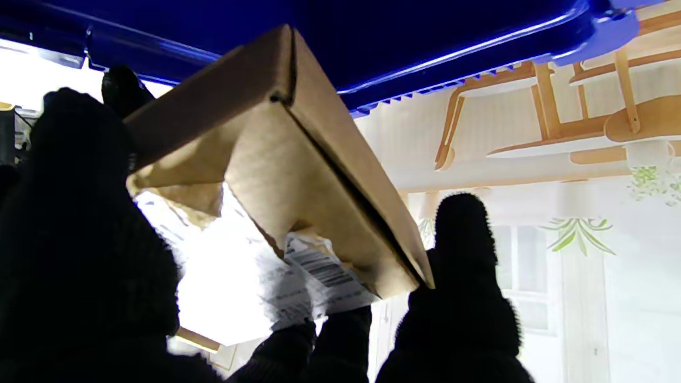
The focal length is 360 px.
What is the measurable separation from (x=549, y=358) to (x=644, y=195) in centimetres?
24.8

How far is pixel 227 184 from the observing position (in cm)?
9.6

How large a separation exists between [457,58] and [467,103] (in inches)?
18.89

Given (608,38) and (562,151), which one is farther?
(562,151)

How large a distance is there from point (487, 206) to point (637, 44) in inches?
11.76

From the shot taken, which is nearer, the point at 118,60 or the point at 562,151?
the point at 118,60

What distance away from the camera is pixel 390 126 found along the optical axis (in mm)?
722

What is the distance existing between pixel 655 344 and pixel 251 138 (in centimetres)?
56.5

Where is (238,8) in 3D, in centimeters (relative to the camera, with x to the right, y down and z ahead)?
(-6.3, -11.4, 21.8)

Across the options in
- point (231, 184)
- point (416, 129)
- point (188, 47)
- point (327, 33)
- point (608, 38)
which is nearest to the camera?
point (231, 184)

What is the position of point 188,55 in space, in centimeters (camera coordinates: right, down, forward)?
(-8.7, -7.7, 19.8)

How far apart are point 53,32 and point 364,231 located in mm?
172

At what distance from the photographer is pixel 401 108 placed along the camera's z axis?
719 millimetres

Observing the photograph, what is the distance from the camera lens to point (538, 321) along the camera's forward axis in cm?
50.4

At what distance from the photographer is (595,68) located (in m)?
0.550

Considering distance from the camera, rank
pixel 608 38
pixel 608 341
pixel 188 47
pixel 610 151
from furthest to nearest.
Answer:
pixel 610 151
pixel 608 341
pixel 188 47
pixel 608 38

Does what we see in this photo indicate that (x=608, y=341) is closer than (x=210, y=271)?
No

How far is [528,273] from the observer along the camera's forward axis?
0.526 meters

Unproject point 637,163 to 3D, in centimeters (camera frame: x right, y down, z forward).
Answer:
(39.4, -3.8, 49.5)

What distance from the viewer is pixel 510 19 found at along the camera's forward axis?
7.51 inches

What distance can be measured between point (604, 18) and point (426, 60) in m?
0.094

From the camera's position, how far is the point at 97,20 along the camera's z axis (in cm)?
16.2

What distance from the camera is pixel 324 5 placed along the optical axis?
0.268 meters
